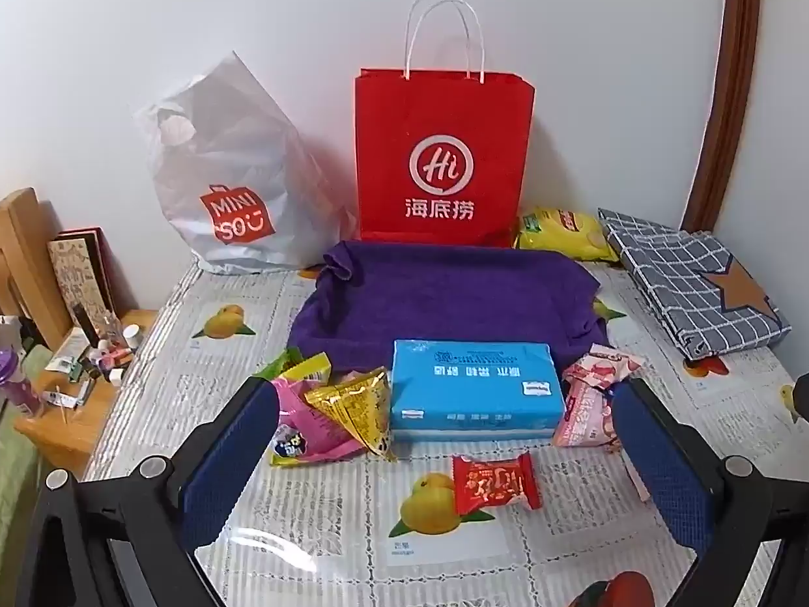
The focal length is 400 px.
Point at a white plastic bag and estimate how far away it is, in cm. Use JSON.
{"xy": [241, 189], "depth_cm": 45.0}
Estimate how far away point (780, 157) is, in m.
0.51
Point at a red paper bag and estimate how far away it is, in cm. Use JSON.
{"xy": [440, 139], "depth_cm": 49.6}
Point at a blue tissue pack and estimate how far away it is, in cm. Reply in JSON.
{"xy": [451, 389], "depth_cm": 33.4}
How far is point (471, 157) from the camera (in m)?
0.51
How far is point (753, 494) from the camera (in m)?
0.05
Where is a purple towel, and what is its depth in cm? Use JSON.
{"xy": [375, 295], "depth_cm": 52.1}
